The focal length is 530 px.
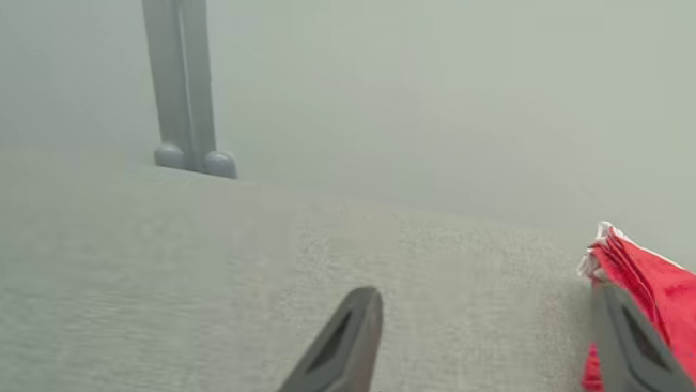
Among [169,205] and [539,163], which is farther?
[539,163]

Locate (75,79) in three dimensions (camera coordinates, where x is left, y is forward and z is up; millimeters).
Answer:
(350, 801, 148)

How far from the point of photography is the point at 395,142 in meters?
0.756

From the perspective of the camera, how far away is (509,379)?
260 millimetres

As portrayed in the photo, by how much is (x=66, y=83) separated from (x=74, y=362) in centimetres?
63.7

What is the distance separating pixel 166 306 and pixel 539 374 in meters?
0.200

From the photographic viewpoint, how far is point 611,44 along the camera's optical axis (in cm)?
64.5

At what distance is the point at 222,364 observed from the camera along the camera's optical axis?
0.259 metres

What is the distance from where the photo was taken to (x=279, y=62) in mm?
738

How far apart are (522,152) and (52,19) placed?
624 millimetres

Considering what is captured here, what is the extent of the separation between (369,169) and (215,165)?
219 millimetres

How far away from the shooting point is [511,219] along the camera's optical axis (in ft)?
2.529

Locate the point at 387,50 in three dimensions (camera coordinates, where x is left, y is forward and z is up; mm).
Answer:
(-53, 704, 182)

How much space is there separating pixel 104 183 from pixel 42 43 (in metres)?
0.469

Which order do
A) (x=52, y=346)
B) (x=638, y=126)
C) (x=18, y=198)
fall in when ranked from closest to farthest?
(x=52, y=346) → (x=18, y=198) → (x=638, y=126)

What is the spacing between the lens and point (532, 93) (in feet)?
2.264

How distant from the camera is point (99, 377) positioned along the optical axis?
0.250 meters

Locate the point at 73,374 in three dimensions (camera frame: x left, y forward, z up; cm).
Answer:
(11.9, 25.1, -7.9)

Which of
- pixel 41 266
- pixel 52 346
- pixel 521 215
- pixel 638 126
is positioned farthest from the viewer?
pixel 521 215

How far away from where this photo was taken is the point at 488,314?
1.010 feet

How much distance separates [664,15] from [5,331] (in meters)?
0.708

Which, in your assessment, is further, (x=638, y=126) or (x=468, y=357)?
(x=638, y=126)
